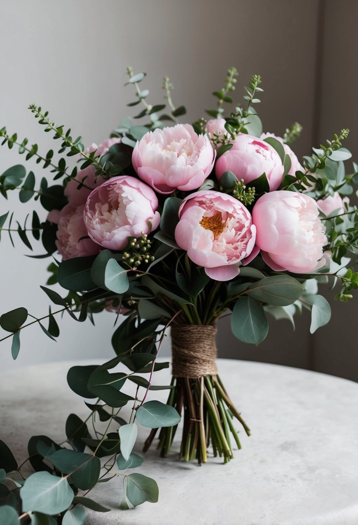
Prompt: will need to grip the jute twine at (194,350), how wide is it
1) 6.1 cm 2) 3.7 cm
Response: 1) 6.1 cm

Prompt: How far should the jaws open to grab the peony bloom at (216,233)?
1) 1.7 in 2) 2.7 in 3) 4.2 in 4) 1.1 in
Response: 3) 4.2 in

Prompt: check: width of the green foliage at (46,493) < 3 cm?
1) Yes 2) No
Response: 2) No

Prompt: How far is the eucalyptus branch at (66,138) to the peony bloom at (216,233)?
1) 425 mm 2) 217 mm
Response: 2) 217 mm

